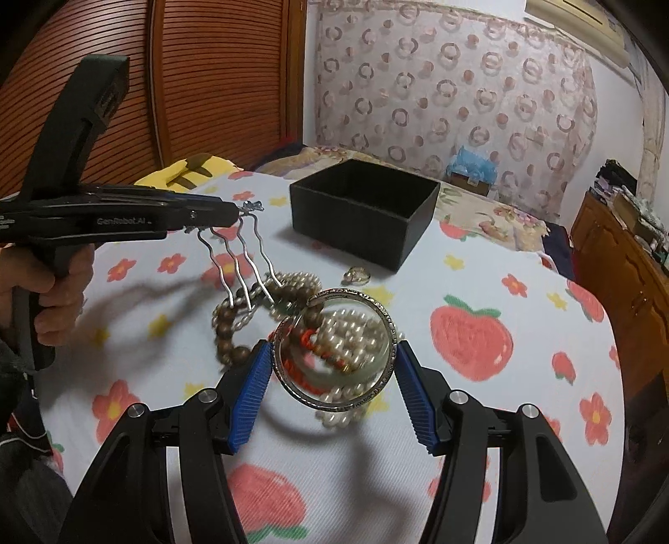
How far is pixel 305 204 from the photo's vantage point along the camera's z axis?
0.825ft

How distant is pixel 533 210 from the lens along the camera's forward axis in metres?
1.51

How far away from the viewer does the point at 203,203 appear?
5.66 inches

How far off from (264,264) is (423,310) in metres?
0.15

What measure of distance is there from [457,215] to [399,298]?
36.90 inches

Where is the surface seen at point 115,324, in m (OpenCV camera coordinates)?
(-0.207, 0.040, 0.177)

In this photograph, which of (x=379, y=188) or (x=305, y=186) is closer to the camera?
(x=305, y=186)

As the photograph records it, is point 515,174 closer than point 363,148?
Yes

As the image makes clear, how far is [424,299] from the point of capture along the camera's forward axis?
216mm

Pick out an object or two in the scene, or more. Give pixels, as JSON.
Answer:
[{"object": "brown bead bracelet", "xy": [227, 330]}, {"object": "small ring", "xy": [357, 274]}, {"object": "silver cuff bangle", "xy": [335, 347]}, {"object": "comb", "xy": [258, 274]}]

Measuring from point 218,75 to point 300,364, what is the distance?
111.7cm

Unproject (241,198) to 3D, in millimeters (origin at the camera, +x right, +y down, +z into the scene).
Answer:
(-138, -127, 357)

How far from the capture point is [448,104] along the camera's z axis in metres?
1.44

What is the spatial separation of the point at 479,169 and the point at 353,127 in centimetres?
108.9

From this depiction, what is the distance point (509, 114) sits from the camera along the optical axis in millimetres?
1241

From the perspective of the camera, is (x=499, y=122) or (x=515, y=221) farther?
(x=499, y=122)

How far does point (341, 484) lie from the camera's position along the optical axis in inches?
4.35

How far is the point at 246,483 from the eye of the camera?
10.7cm
